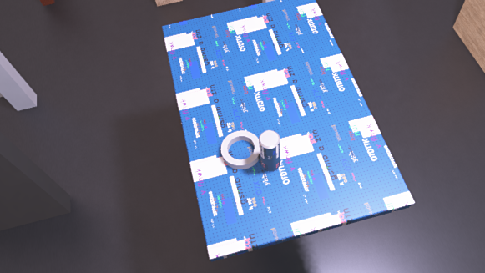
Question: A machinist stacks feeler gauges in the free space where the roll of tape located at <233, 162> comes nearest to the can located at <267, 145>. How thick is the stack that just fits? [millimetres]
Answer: 9

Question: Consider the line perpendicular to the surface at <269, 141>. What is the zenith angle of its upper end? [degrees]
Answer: 1

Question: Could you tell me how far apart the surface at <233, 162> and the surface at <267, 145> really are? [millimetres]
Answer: 147

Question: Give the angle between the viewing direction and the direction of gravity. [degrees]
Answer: 32

